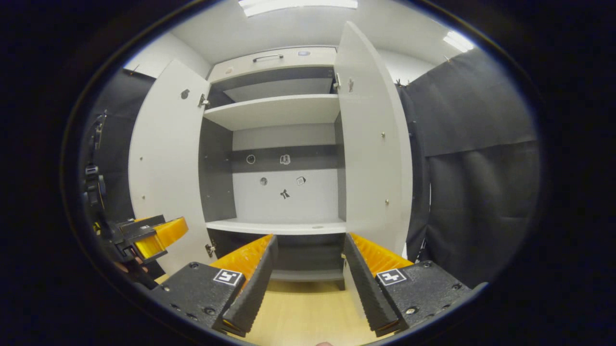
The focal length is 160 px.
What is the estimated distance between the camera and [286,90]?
22.6 cm

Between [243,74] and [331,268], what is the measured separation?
38.5cm

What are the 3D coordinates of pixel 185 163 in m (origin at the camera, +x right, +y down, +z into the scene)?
(-0.162, -0.020, 0.153)

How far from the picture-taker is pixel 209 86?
17.2cm

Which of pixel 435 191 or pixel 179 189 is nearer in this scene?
pixel 179 189

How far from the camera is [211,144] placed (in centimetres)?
21.7

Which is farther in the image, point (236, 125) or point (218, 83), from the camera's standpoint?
point (236, 125)

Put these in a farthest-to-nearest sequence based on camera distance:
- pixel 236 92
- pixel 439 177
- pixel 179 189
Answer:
1. pixel 439 177
2. pixel 236 92
3. pixel 179 189

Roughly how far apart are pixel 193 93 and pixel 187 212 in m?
0.189

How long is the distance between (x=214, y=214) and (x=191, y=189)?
7.1cm

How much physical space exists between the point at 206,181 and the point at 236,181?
0.093 metres

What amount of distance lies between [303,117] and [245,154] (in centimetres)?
14.4

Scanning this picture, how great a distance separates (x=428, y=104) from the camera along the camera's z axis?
11.52 inches

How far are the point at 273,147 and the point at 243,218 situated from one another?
0.180 meters

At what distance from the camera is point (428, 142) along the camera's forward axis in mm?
330

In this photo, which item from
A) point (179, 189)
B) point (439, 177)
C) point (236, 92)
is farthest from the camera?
point (439, 177)

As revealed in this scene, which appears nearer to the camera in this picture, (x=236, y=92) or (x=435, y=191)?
(x=236, y=92)

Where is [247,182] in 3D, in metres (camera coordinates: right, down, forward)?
(-0.126, 0.014, 0.297)

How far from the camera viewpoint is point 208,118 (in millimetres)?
197

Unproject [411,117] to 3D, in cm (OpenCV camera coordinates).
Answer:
(30.4, -20.0, 35.0)

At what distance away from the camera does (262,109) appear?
20.7 centimetres

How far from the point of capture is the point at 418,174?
35.6 cm

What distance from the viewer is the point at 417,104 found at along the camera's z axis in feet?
1.076
